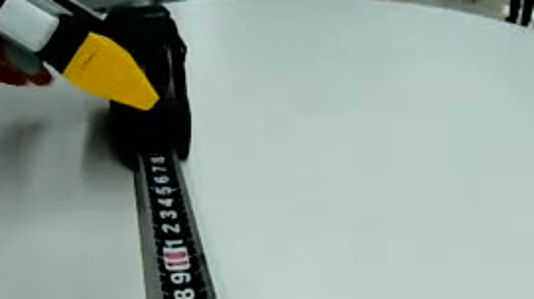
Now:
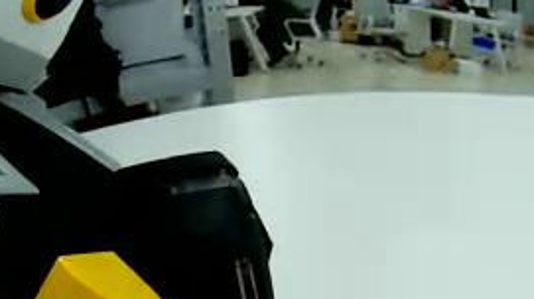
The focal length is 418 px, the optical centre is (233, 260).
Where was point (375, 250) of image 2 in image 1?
[269, 79]
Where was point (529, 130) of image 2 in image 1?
[424, 28]
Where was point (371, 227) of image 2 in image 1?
[270, 69]
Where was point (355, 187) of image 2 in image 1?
[264, 50]
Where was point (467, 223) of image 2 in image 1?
[340, 70]
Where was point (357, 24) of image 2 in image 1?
out of view
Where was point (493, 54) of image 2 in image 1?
out of view
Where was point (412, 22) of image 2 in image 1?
out of view
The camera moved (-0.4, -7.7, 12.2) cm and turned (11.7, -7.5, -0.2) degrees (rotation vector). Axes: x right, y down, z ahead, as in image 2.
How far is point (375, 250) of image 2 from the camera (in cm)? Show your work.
Same point in image 1: (269, 79)
Lens distortion: too large to triangulate
Estimated depth: about 22.2 cm
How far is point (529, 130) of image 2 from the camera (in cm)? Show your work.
Same point in image 1: (424, 28)
Lens distortion: too large to triangulate
Estimated depth: about 37.1 cm
